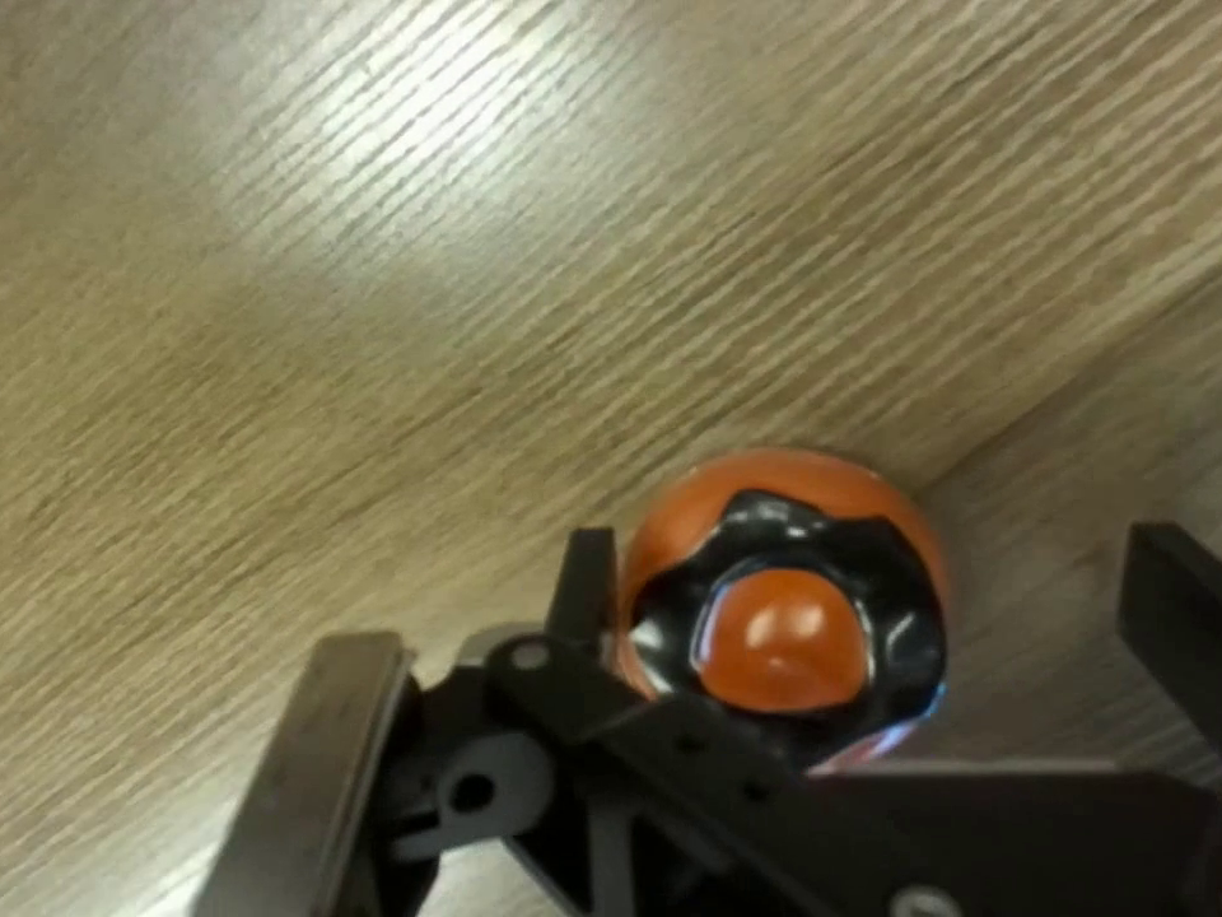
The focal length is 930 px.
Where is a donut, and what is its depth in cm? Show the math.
Position in the image: (783, 638)
Endpoints: (639, 525), (945, 671)
Apparent size = sqrt((945 - 639)^2 + (671 - 525)^2) = 339 px
True size ≈ 5.5 cm
Depth = focal length * true size / apparent size = 930 * 5.5 / 339 = 15.1 cm
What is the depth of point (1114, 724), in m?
0.19
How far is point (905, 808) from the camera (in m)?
0.09
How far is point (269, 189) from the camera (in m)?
0.18
